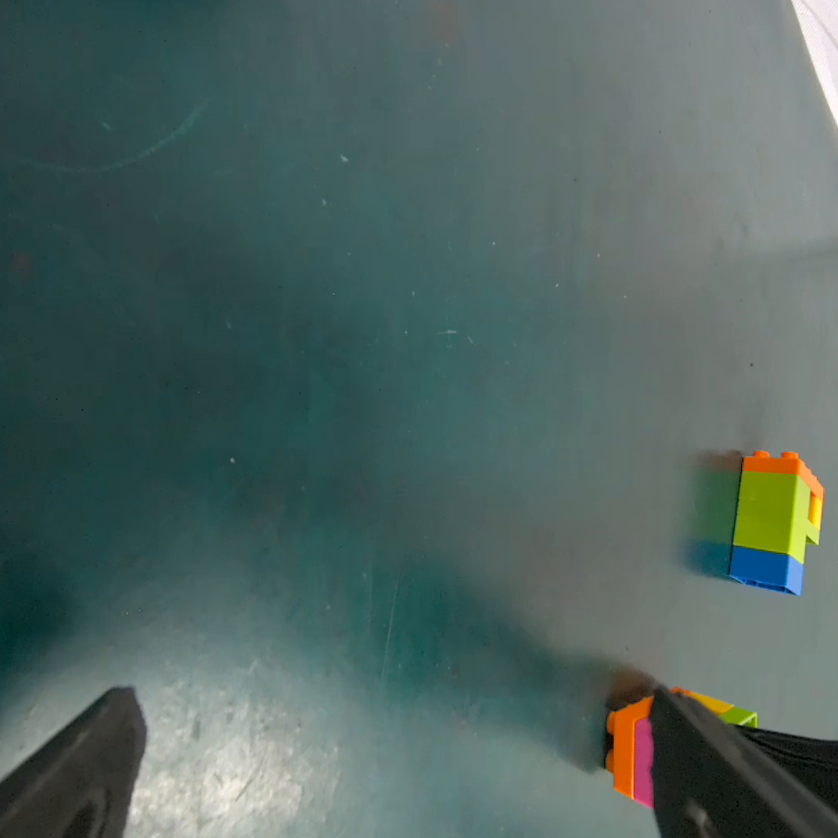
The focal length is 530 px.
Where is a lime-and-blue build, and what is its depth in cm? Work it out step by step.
Position in the image: (781, 494)
Opposite edges: (769, 589), (787, 452)
Size in pixels = sqrt((787 - 769)^2 + (589 - 452)^2) = 138 px
Physical size: about 8.0 cm
Distance = focal length * physical size / size in pixels = 530 * 8.0 / 138 = 30.7 cm
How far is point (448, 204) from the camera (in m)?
0.174
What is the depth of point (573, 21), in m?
0.220
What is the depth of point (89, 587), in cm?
10.8
